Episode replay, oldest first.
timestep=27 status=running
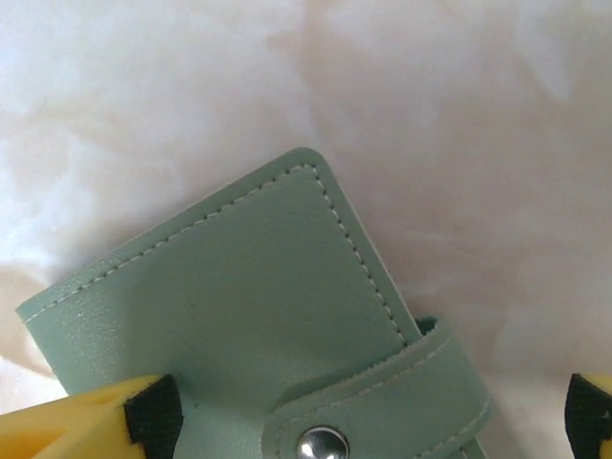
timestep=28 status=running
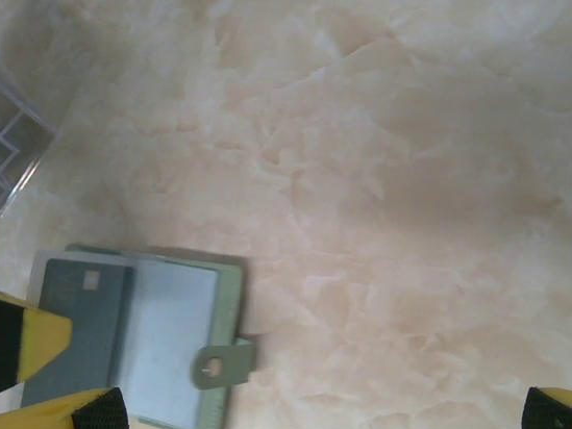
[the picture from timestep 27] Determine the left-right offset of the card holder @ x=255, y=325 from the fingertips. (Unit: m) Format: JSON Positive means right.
{"right_m": -0.024}
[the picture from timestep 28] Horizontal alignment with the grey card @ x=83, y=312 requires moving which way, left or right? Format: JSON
{"estimate": "left"}
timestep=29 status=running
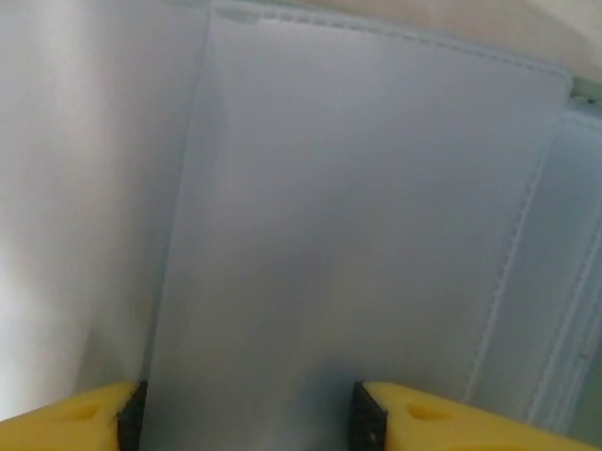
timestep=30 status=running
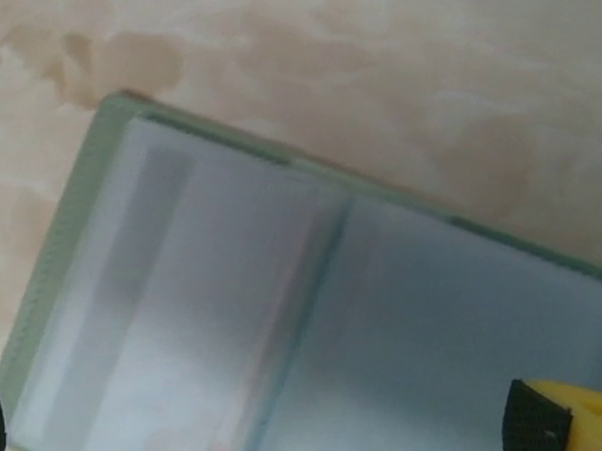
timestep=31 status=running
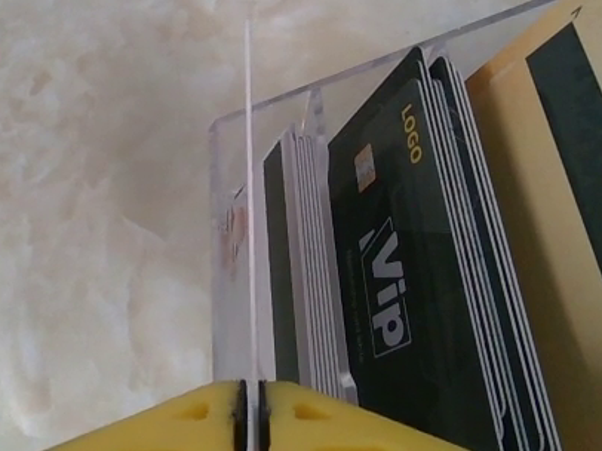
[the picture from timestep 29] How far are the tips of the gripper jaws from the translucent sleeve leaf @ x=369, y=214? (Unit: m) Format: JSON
{"estimate_m": 0.037}
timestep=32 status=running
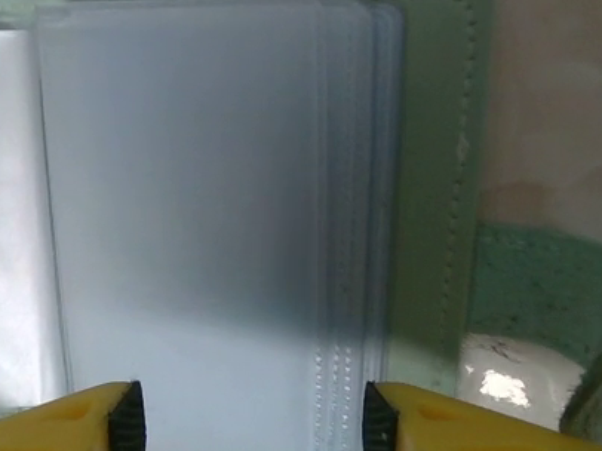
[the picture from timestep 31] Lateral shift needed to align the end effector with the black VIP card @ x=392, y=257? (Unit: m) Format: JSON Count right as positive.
{"right_m": 0.032}
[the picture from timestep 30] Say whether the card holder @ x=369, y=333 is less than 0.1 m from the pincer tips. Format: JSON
{"estimate": true}
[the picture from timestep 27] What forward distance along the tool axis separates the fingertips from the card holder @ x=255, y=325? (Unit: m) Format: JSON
{"estimate_m": 0.006}
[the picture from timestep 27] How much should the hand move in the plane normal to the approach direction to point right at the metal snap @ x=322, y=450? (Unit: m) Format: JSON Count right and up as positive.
{"right_m": -0.010, "up_m": -0.009}
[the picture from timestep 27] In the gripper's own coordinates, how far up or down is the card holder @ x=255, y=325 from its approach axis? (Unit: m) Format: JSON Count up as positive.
{"up_m": 0.014}
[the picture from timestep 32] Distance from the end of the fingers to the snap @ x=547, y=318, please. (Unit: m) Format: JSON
{"estimate_m": 0.056}
